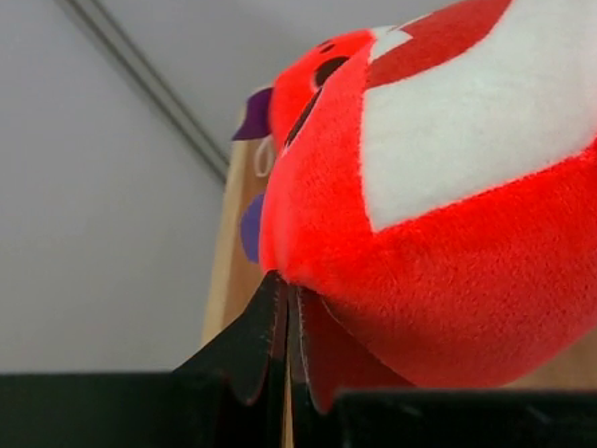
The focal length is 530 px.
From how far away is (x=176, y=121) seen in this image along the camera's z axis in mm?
687

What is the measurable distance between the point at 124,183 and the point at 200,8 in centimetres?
22.0

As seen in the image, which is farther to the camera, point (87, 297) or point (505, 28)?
point (87, 297)

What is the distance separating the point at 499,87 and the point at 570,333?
0.180ft

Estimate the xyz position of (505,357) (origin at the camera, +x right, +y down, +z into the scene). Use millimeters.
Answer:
(44, 29, 113)

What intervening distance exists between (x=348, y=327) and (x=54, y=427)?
3.41 inches

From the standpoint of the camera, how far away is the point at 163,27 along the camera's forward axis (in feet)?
2.008

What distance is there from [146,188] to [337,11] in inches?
11.88

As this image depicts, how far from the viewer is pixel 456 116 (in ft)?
0.377

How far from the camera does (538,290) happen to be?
10.7cm

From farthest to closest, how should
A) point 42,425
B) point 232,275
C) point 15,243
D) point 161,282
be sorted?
point 161,282 > point 15,243 > point 232,275 > point 42,425

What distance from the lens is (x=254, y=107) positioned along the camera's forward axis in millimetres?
292

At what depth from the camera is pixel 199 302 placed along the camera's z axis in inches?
24.52

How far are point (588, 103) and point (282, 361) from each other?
0.267 feet

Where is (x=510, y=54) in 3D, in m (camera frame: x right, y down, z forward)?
(0.048, -0.038, 0.118)

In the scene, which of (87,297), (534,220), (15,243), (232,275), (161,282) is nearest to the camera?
(534,220)

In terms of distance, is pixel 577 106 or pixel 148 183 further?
pixel 148 183

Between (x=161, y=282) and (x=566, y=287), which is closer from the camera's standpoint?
(x=566, y=287)

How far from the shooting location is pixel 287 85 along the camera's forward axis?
286 mm

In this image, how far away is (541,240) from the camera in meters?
0.106

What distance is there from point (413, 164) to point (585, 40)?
0.151 ft

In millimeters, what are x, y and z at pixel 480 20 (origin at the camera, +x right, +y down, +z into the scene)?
(44, -49, 126)

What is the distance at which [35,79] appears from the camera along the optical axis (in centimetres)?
50.1
